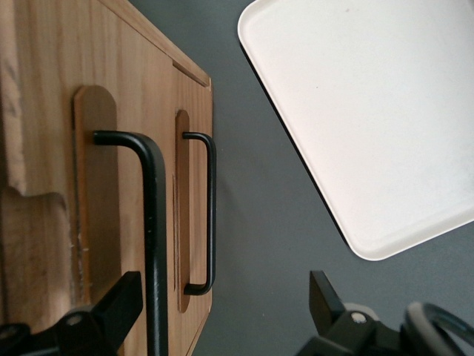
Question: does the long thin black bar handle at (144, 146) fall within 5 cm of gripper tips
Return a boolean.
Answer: false

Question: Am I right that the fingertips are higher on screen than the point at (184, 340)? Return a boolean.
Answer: true

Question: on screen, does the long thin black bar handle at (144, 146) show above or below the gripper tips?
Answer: above

